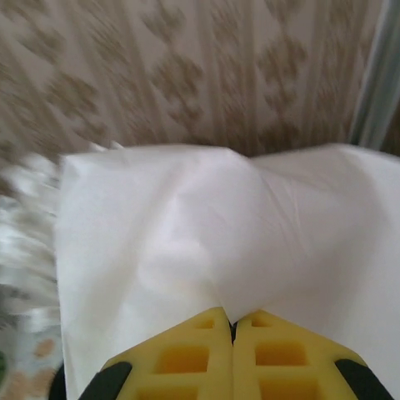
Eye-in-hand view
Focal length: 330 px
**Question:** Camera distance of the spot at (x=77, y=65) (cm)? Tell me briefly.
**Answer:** Close to 41 cm.

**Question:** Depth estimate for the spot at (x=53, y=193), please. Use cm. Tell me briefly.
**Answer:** The depth is 24 cm.

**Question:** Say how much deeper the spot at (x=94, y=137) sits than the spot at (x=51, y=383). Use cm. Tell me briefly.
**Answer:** It's 15 cm farther away.

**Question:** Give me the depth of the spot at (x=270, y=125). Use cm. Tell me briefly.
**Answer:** I'd say 51 cm.

